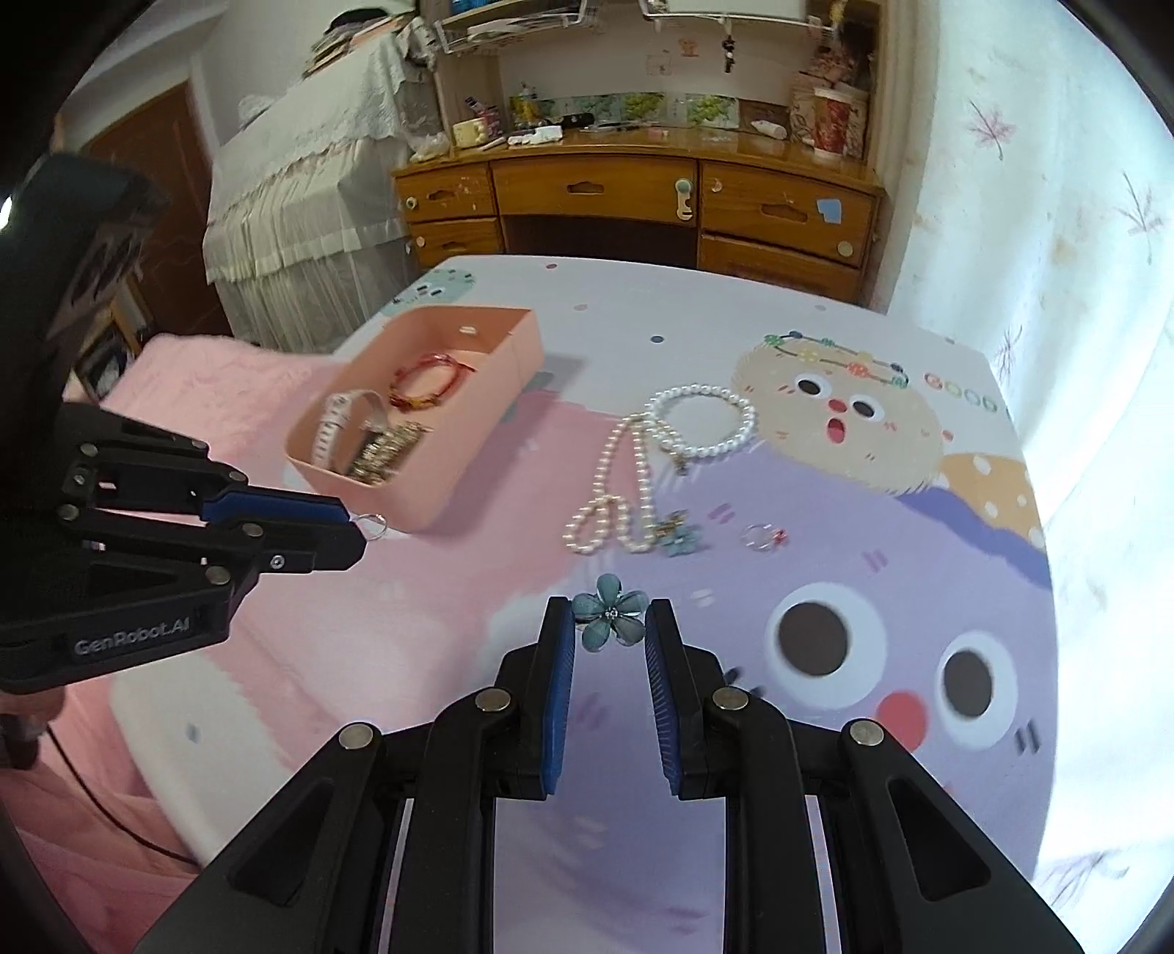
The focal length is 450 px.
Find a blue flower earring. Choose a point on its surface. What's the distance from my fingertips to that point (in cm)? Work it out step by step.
Where the fingertips would meet: at (610, 629), depth ~ 12.9 cm
Blue flower earring: at (609, 610), depth ~ 13.1 cm
Ahead = object depth - fingertip depth = 13.1 - 12.9 = 0.2 cm
Right of the fingertips ~ 0.0 cm
Down from the fingertips ~ -0.5 cm
Straight-line distance = sqrt(ahead**2 + right**2 + down**2) = sqrt(0.2**2 + 0.0**2 + (-0.5)**2) = 0.5 cm
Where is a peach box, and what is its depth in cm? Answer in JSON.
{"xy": [507, 356], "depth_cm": 29.7}
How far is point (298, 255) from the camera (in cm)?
111.6
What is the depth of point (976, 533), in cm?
22.6
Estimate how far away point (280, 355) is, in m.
0.684
